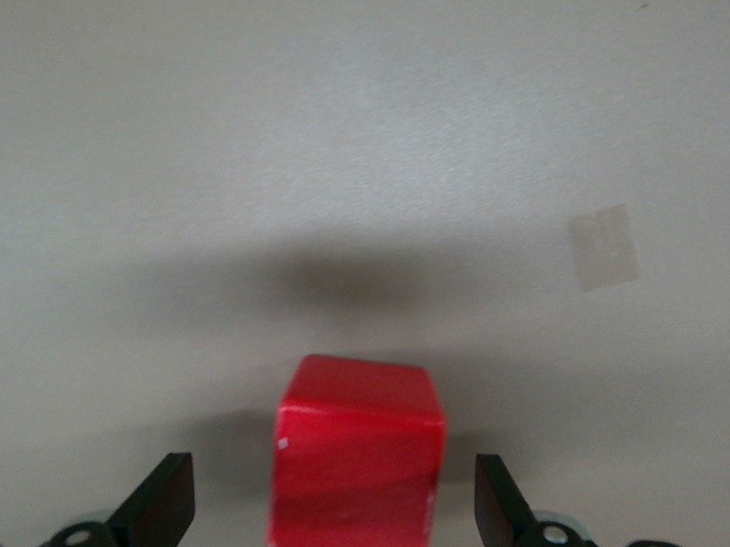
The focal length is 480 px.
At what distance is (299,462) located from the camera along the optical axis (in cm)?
14.1

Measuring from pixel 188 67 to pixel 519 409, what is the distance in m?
0.18

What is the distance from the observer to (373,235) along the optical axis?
0.18m

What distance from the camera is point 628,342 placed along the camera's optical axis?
7.24 inches

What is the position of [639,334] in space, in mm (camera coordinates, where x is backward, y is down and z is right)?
(-183, 23, 106)

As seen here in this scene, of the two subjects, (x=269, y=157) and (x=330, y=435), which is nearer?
(x=330, y=435)

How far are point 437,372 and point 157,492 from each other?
10.6cm

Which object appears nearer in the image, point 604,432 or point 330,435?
point 330,435

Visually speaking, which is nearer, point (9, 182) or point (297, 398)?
point (297, 398)

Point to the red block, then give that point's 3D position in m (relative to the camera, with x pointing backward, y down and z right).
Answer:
[356, 458], at (-0.141, 0.055, -0.003)

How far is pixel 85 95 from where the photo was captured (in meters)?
0.18

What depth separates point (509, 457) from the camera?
7.47 inches

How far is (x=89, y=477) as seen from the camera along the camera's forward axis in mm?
192

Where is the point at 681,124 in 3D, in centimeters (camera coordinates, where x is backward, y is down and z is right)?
(-17.5, -5.5, 11.6)

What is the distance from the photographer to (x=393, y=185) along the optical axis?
0.18 m

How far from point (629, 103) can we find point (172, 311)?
188 millimetres

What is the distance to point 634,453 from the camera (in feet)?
0.62

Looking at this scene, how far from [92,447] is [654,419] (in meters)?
0.23
